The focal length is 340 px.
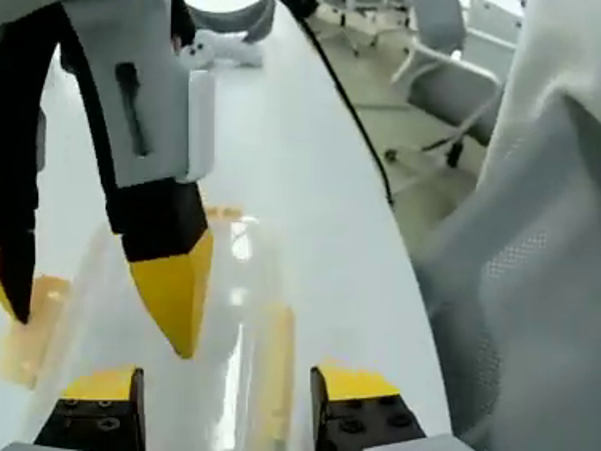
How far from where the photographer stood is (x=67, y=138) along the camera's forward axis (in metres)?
0.337

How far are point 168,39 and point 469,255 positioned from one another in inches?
9.53

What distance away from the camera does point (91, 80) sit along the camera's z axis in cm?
7.3

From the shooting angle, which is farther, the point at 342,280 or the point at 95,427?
the point at 342,280

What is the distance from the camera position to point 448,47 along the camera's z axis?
106.7 centimetres

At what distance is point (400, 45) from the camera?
2.635 m

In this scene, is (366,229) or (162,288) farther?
(366,229)

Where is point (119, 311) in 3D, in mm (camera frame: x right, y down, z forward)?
(-126, 63, 211)

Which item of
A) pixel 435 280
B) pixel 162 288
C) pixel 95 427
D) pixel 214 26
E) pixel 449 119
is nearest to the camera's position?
pixel 95 427

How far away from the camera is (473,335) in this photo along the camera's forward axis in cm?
22.6

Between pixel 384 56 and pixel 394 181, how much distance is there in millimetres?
1528

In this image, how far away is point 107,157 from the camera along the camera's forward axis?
0.268ft

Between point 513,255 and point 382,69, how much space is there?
91.93 inches

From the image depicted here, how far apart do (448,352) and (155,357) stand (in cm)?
21.6

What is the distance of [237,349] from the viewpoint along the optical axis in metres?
0.207

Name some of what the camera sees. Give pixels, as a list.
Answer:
- clear plastic container (197, 386)

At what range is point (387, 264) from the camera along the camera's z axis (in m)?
0.263

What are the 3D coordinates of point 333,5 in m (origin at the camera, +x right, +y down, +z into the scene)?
(0.345, -1.712, 2.284)
